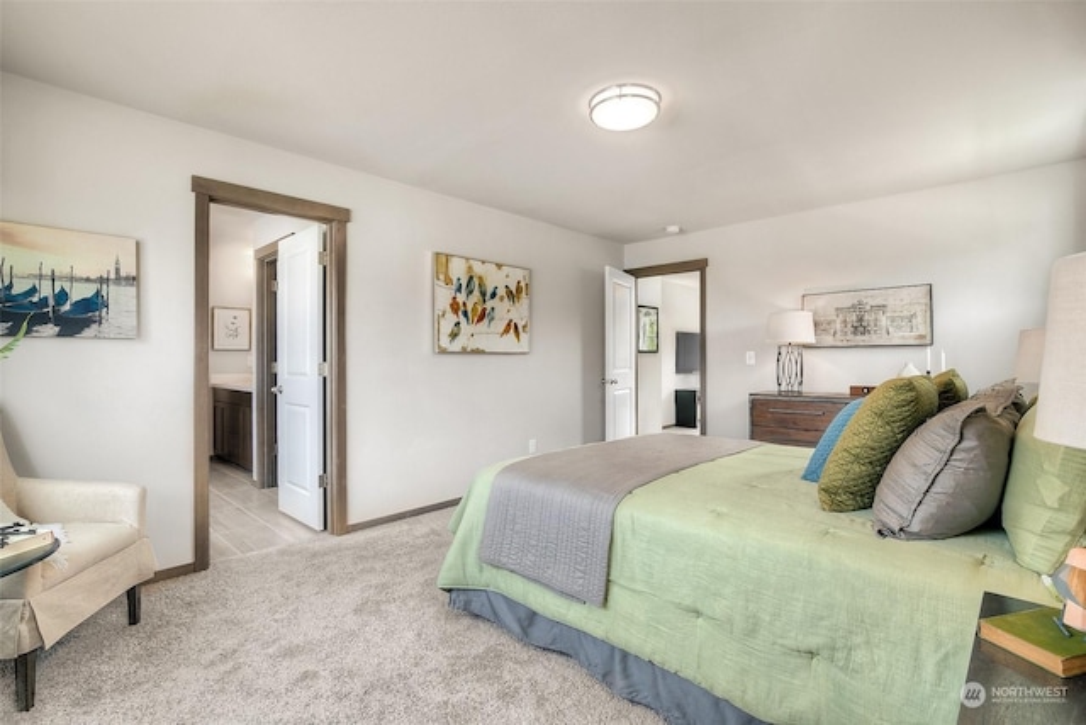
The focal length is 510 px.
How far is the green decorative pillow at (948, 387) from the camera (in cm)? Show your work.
Edge pixels: (937, 405), (968, 391)
True span: about 11.9 cm
Span in the image = sqrt((968 - 937)^2 + (405 - 391)^2) = 34 px
Distance = focal length * true span / span in the image = 510 * 11.9 / 34 = 178.5 cm
